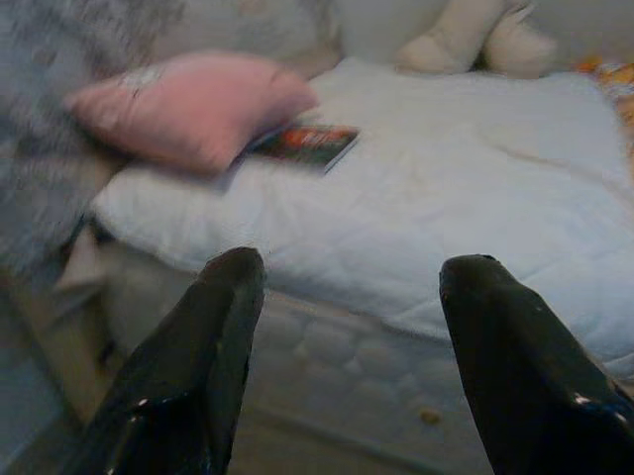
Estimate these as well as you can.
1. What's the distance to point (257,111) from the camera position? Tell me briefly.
It's roughly 663 millimeters from the lens.
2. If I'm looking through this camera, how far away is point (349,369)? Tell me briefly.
Point (349,369) sits about 513 millimeters away.
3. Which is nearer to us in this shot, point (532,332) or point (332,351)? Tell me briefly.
Point (532,332) sits closer.
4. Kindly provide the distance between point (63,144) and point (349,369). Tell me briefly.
Estimated: 504 millimeters.
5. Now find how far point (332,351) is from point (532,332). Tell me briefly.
Roughly 463 millimeters.
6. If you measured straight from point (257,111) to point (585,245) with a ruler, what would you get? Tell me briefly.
approx 506 millimeters
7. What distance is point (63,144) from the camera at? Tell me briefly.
Depth: 567 millimeters.
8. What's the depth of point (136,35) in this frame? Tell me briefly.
717 millimeters, roughly.
